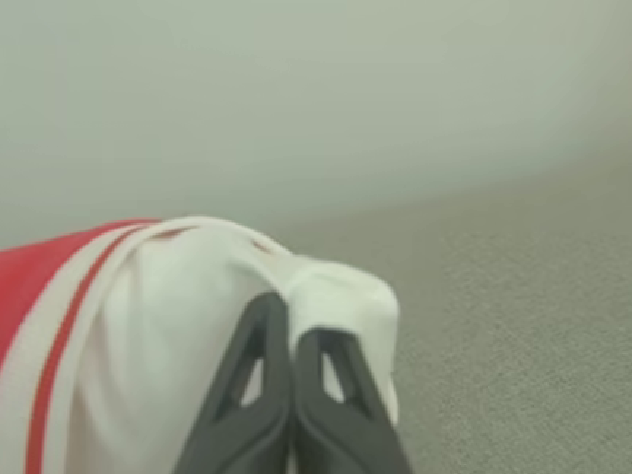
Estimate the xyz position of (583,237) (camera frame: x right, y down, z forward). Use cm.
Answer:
(17.3, 0.1, 48.8)

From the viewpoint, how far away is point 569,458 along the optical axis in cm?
34.7

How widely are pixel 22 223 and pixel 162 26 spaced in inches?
9.24

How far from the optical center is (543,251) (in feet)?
1.565

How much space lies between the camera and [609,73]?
1.068 meters

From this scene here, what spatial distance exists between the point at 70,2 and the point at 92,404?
56.3 centimetres

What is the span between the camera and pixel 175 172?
76.4 cm

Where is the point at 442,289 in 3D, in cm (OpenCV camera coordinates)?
(7.6, 3.2, 44.0)

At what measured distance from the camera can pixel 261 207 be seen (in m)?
0.853

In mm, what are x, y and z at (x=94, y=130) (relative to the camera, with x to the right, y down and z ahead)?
(-213, -102, 686)

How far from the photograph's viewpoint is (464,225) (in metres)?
0.494

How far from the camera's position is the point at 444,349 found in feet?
1.311

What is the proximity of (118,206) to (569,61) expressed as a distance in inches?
24.94

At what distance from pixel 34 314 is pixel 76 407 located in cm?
2.0

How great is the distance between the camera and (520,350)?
404mm

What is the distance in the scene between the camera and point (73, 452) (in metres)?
0.127
